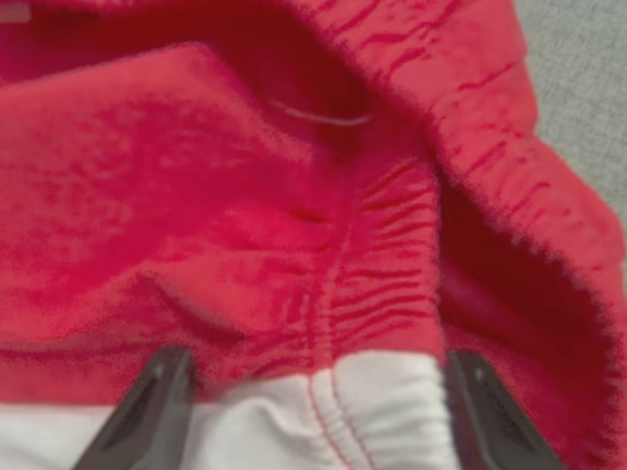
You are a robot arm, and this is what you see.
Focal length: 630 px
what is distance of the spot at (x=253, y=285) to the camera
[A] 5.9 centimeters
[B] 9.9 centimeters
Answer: B
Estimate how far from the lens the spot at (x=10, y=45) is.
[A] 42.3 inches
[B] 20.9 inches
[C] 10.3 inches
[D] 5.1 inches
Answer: D
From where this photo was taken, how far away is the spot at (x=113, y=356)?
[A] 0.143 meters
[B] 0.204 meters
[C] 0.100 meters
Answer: C
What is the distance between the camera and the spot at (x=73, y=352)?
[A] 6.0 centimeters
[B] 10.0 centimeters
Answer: B
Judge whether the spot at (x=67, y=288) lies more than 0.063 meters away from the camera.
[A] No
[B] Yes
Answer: B
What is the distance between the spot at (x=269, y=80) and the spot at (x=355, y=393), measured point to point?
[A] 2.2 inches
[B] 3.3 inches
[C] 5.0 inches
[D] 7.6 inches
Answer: A
